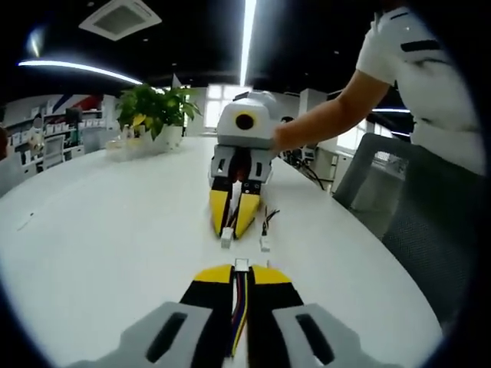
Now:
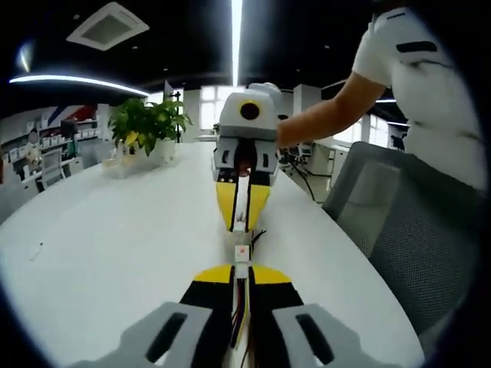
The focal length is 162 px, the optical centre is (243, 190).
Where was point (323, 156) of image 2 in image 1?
[326, 161]
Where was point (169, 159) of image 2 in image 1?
[174, 145]
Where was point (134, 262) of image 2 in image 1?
[130, 235]
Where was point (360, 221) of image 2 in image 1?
[373, 210]
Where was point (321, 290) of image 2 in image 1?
[345, 272]
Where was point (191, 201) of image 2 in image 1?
[197, 182]
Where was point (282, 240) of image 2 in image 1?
[297, 222]
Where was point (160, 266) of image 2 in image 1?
[160, 240]
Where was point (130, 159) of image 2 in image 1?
[134, 143]
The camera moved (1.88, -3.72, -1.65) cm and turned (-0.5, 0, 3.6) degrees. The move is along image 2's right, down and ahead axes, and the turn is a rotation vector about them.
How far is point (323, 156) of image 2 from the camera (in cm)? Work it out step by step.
Same point in image 1: (326, 161)
Lens distortion: too large to triangulate
Estimated depth ≈ 342.9 cm
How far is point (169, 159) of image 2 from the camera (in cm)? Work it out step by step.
Same point in image 1: (174, 145)
Lens distortion: too large to triangulate
Estimated depth ≈ 62.8 cm
